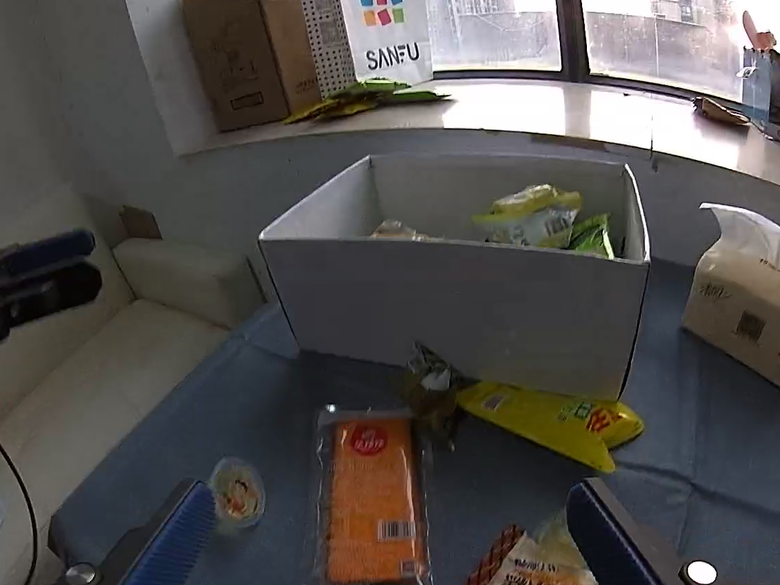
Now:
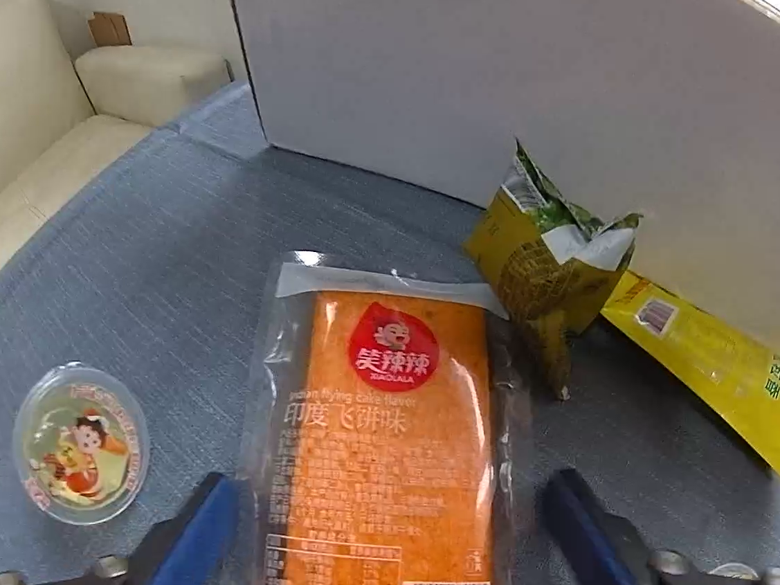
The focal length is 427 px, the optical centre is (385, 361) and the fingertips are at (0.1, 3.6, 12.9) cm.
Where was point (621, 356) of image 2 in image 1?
[484, 425]
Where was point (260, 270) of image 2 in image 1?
[309, 416]
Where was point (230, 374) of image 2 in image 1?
[301, 460]
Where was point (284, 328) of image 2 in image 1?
[323, 438]
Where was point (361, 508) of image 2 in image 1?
[360, 496]
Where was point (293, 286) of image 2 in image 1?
[325, 421]
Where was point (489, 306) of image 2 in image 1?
[413, 416]
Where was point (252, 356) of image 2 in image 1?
[310, 452]
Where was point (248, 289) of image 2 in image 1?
[304, 425]
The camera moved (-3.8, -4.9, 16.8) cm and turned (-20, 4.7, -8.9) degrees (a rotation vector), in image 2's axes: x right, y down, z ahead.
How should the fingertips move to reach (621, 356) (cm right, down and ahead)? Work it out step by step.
Same point in image 1: (484, 425)
Lens distortion: too large to triangulate
Depth by eye ≈ 13.6 cm
Right of the camera ≈ 8.4 cm
Down from the camera ≈ -0.2 cm
From the fingertips = (right, down, depth) - fingertips = (8.4, -0.2, 13.6) - (0.1, 3.6, 12.9) = (8.3, -3.8, 0.7) cm
If I closed now, would that point be between the fingertips? no
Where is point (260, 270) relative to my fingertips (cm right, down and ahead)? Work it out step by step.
Same point in image 1: (309, 416)
Lens distortion: too large to triangulate
Depth by eye ≈ 15.6 cm
Right of the camera ≈ -4.8 cm
Down from the camera ≈ -3.5 cm
From the fingertips = (right, down, depth) - fingertips = (-4.8, -3.5, 15.6) - (0.1, 3.6, 12.9) = (-4.9, -7.1, 2.7) cm
If I closed now, would that point be between the fingertips? no
